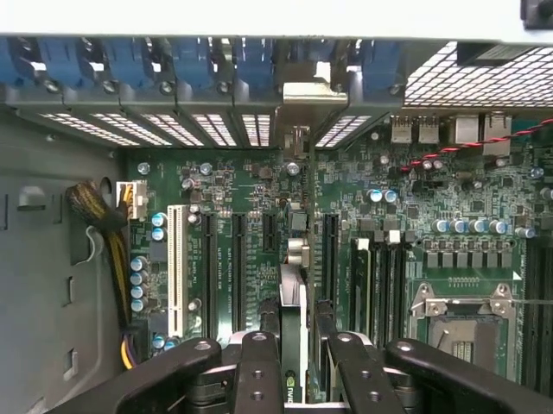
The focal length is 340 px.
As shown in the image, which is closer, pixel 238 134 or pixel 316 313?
pixel 316 313

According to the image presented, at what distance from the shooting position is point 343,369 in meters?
0.086

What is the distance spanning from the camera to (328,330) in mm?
119

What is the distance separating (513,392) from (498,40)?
3.32 inches

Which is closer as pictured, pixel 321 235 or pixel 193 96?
pixel 193 96

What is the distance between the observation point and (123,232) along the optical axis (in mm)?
229

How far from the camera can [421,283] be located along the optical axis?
236 millimetres

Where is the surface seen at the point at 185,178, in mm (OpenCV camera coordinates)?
(-61, -22, 229)

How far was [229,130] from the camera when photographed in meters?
0.170

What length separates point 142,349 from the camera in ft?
0.722

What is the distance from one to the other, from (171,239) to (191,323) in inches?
2.39

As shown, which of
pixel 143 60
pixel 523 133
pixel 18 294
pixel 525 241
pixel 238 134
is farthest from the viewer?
pixel 525 241

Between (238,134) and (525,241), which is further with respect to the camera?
(525,241)

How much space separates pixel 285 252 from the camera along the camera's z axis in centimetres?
23.2

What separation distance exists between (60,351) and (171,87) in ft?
0.464

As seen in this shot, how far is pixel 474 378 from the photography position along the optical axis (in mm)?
84

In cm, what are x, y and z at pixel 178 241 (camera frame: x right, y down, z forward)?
(-6.2, 2.0, 21.8)

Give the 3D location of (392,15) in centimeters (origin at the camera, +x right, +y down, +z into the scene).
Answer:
(2.8, -4.7, 8.1)

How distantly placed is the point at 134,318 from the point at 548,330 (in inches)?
11.34

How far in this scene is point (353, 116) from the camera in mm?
138

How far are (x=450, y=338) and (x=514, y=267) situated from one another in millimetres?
68

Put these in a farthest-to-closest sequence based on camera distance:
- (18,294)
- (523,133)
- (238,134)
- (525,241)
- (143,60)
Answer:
1. (525,241)
2. (523,133)
3. (238,134)
4. (18,294)
5. (143,60)

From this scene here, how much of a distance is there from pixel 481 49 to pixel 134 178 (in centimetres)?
20.5
